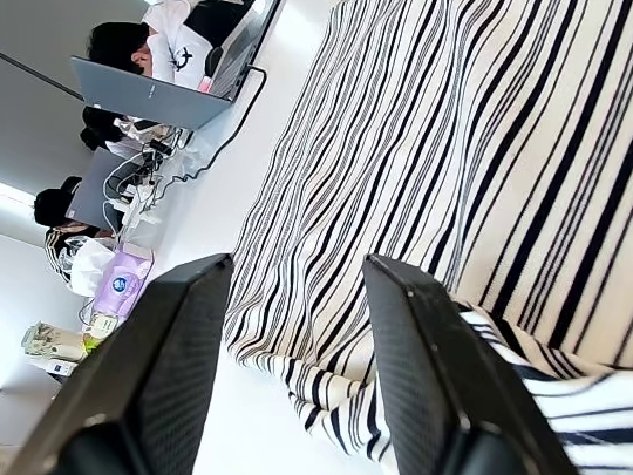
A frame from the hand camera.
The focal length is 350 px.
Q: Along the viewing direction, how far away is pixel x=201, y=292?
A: Approx. 3.0 inches.
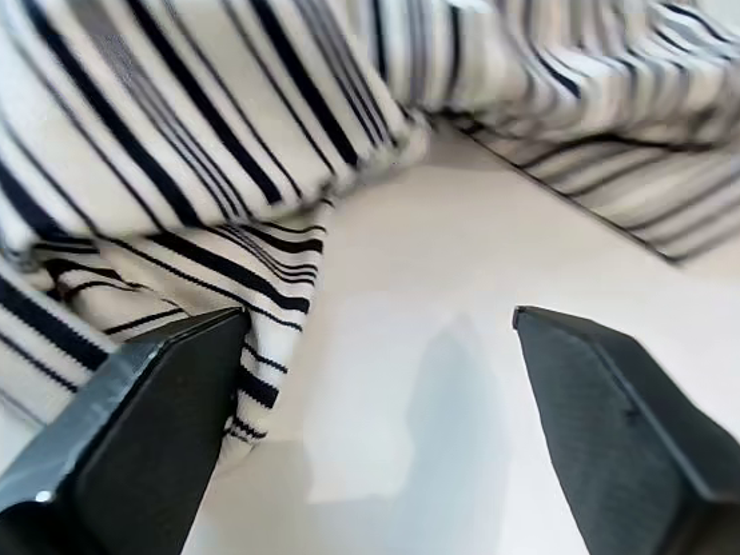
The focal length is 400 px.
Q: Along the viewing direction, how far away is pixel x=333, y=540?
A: Approx. 3.6 inches.
